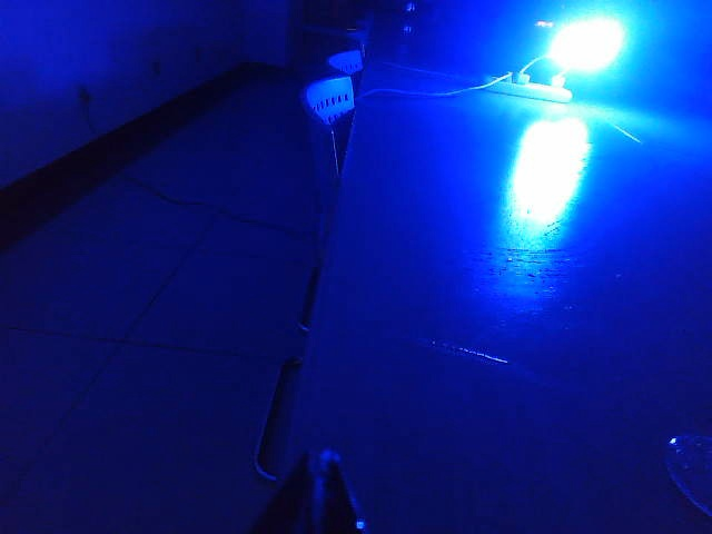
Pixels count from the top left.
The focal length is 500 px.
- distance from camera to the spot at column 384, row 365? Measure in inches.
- About 14.0 in.
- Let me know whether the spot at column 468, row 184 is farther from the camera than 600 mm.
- Yes.
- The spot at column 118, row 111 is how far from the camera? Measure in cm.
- About 269.0 cm.
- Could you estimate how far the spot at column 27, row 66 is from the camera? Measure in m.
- About 1.996 m.
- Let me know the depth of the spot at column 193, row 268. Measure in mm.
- About 1744 mm.
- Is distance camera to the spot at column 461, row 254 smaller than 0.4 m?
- No.
